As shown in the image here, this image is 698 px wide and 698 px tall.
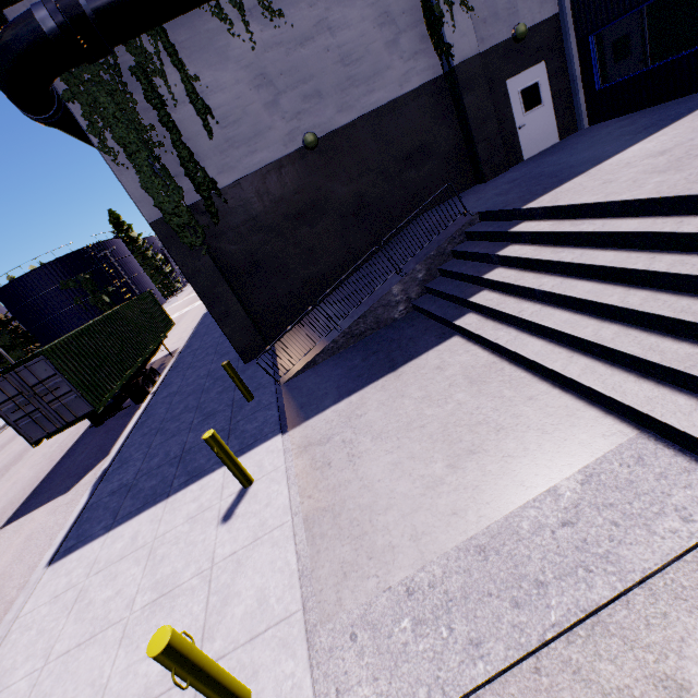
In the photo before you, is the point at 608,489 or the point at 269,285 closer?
the point at 608,489

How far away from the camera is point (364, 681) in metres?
3.00

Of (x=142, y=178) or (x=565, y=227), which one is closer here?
(x=565, y=227)

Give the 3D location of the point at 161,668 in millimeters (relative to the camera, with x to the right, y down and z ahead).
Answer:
(-2078, 3544, 3877)

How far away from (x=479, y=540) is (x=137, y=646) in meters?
4.30

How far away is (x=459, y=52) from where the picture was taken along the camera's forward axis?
33.8 ft

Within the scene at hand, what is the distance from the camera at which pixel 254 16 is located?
30.5 feet

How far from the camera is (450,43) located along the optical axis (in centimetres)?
1018

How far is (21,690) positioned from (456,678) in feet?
18.4

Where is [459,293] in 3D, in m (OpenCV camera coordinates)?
(2.43, -1.21, 7.66)

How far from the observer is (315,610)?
145 inches

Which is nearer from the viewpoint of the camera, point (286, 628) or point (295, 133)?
point (286, 628)

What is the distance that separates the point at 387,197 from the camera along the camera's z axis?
457 inches

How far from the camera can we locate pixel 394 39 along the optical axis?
33.6 ft

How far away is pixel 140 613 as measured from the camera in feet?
15.3

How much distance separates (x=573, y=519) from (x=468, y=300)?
4702mm

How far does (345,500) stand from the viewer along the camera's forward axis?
4793 mm

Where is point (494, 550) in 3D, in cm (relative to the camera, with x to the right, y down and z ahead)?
(142, 197, 341)

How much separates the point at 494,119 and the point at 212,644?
46.8 ft

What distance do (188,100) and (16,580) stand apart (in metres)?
12.0

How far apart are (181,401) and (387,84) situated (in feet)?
38.7

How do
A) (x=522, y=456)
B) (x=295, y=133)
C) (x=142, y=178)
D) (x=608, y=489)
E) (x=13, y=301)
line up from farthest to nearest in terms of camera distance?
(x=13, y=301)
(x=295, y=133)
(x=142, y=178)
(x=522, y=456)
(x=608, y=489)

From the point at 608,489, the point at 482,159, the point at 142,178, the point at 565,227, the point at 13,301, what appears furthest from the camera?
the point at 13,301
